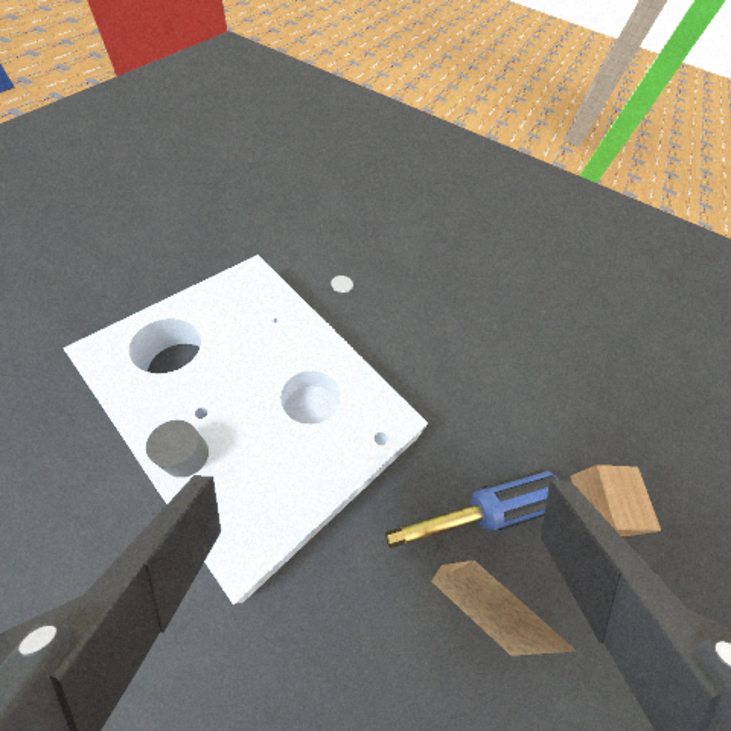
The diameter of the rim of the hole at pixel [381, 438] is 0.4 in.
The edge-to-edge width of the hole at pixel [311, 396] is 1.5 in.
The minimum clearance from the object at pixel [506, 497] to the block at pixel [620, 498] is 0.8 in.
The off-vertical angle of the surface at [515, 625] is 12 degrees.
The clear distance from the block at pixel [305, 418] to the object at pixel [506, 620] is 2.6 in.
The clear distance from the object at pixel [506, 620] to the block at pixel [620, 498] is 3.2 in.
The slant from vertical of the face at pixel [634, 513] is 90 degrees.
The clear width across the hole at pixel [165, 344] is 1.7 in.
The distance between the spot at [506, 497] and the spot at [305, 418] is 5.5 in.
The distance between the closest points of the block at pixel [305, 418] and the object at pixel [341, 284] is 1.7 in.
